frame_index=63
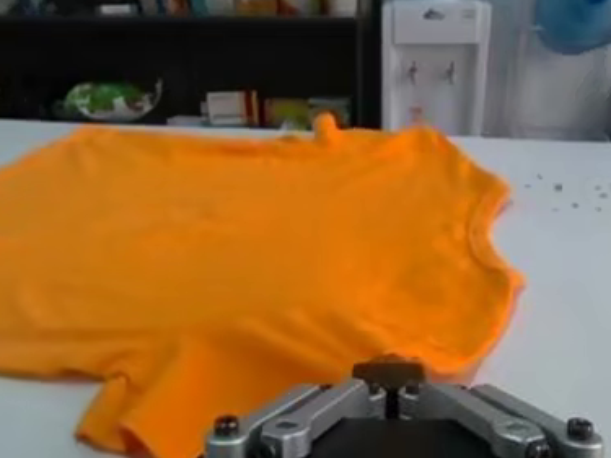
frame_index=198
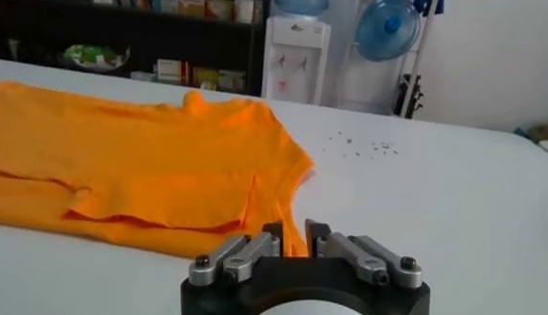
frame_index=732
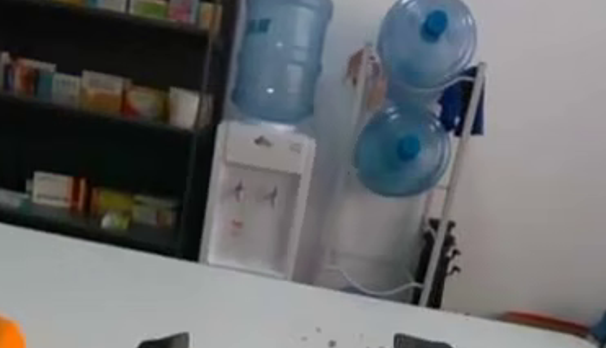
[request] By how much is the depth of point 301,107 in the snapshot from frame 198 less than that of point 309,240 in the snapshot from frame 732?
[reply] 57 inches
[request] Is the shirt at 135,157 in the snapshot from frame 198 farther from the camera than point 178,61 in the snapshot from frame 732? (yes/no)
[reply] no
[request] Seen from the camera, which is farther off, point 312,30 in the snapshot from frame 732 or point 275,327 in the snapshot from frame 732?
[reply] point 312,30 in the snapshot from frame 732
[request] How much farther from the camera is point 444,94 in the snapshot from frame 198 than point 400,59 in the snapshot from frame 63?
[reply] 12 inches
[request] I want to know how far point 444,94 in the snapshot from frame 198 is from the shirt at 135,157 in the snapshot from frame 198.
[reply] around 75 inches
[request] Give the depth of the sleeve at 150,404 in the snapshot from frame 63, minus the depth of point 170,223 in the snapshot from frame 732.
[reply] -64 inches
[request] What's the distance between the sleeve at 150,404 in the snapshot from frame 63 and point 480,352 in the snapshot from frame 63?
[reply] around 7 inches
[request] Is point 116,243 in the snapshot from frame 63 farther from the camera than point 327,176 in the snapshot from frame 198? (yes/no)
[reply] yes
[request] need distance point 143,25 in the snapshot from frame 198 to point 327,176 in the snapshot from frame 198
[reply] around 74 inches
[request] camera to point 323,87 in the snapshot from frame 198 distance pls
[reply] around 74 inches
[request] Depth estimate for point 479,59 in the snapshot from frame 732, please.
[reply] around 76 inches
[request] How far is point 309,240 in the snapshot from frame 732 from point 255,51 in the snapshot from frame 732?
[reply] around 30 inches
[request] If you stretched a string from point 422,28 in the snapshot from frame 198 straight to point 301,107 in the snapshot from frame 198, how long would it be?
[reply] around 44 inches
